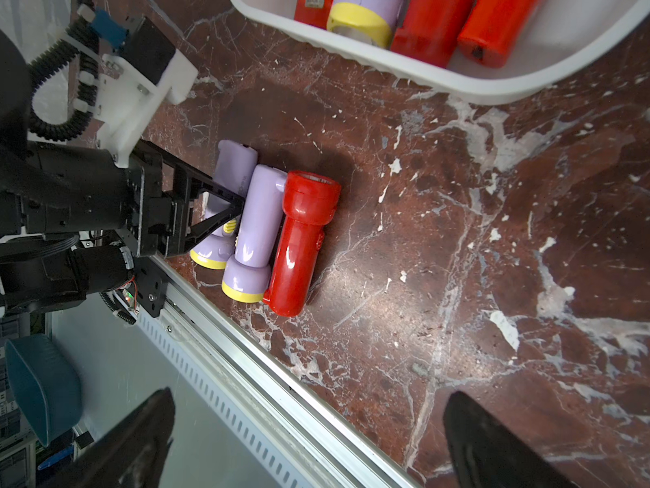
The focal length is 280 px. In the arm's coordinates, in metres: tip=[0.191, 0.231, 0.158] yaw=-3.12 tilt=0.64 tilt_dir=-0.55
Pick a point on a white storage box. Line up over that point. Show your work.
White storage box: at (574, 29)
Spot straight below the gripper: (406, 290)
Offset right in the image ≈ 0.083 m
Offset up in the image ≈ 0.156 m
Image right, in the arm's axes = (cos(yaw), sin(yaw)) = (cos(-3.12), sin(-3.12)) = (-1.000, -0.022)
Image up, in the arm's axes = (-sin(yaw), cos(yaw)) = (0.022, -1.000)
Move = offset right · image right + offset up · image up = 0.083 · (-1.000, -0.022) + 0.156 · (0.022, -1.000) = (-0.080, -0.158) m
New position = tip + move = (0.191, 0.231) + (-0.080, -0.158) = (0.111, 0.073) m
Length of the move = √((-0.080)² + (-0.158)²) = 0.177 m
Lined up before the move (within 0.02 m)? 0.177 ≥ 0.02, so no
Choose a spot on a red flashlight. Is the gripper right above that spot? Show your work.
Red flashlight: at (311, 194)
Spot straight below the gripper: (406, 290)
Offset right in the image ≈ -0.064 m
Offset up in the image ≈ 0.071 m
Image right, in the arm's axes = (cos(yaw), sin(yaw)) = (cos(-3.12), sin(-3.12)) = (-1.000, -0.022)
Image up, in the arm's axes = (-sin(yaw), cos(yaw)) = (0.022, -1.000)
Move = offset right · image right + offset up · image up = -0.064 · (-1.000, -0.022) + 0.071 · (0.022, -1.000) = (0.066, -0.070) m
New position = tip + move = (0.191, 0.231) + (0.066, -0.070) = (0.257, 0.161) m
Length of the move = √(0.066² + (-0.070)²) = 0.096 m
Lined up (within 0.02 m)? 0.096 ≥ 0.02, so no
